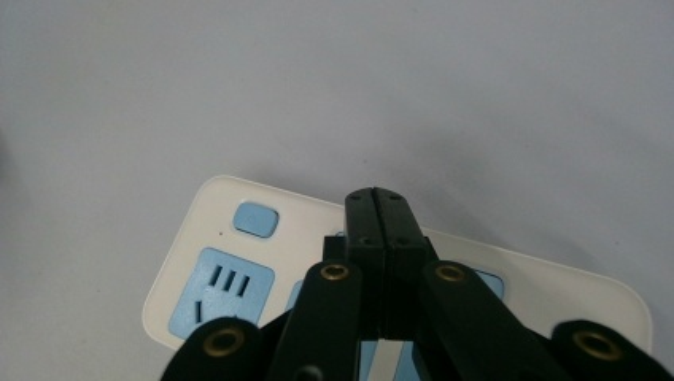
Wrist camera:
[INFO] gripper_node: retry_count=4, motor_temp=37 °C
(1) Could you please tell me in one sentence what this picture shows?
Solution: A black gripper with closed jaws is held over a white power strip with light blue sockets, on a plain pale grey surface.
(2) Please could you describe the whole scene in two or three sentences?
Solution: A white power strip with rounded corners lies at an angle on a plain, pale grey surface. It has light blue socket panels and at least one light blue button. A black gripper with brass-coloured rivets reaches in from the bottom edge and hides part of the strip.
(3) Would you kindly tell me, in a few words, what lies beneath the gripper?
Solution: A white and blue power strip
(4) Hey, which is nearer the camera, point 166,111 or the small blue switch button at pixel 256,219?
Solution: The small blue switch button at pixel 256,219 is nearer the lens.
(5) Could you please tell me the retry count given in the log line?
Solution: 4 retries
